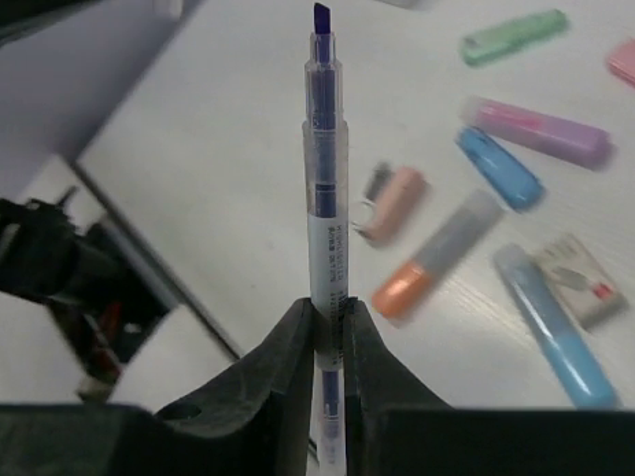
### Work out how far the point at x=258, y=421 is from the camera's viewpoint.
69 mm

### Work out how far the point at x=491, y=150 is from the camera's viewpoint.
398 mm

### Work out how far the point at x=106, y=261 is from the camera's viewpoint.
561 mm

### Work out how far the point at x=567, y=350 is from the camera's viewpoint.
308 mm

